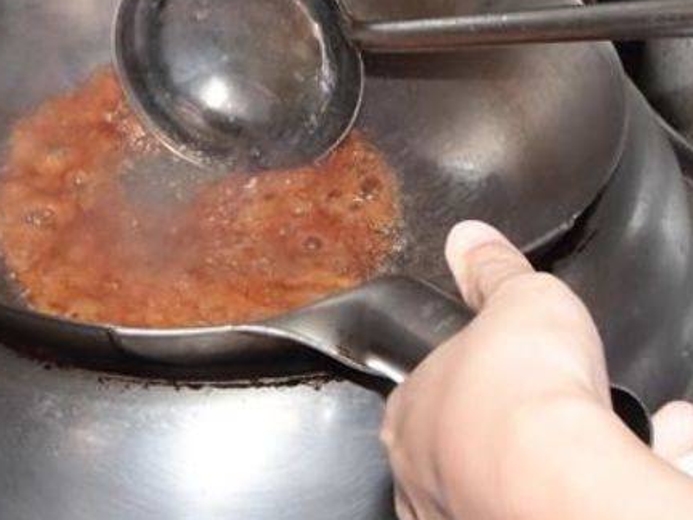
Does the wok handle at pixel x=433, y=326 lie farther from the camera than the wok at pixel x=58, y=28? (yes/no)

no

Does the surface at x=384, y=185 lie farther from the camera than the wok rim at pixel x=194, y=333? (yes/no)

yes

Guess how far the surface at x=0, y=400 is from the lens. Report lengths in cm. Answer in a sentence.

The distance between the lens and the surface at x=0, y=400 is 90 cm.

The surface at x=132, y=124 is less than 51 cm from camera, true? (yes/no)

no

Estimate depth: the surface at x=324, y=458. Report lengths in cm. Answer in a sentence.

The surface at x=324, y=458 has a depth from the camera of 89 cm.

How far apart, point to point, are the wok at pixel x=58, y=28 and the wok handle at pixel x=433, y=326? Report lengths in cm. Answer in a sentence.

A string stretched from the wok at pixel x=58, y=28 to the wok handle at pixel x=433, y=326 would measure 39 cm.

